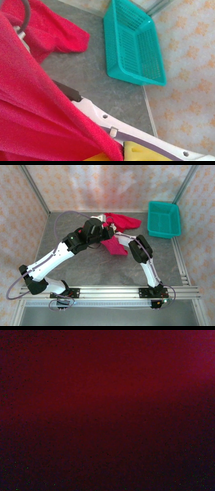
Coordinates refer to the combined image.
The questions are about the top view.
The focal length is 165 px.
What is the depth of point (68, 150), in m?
0.157
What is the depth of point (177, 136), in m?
0.702
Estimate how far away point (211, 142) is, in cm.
60.7
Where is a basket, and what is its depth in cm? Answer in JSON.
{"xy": [135, 45], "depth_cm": 78.8}
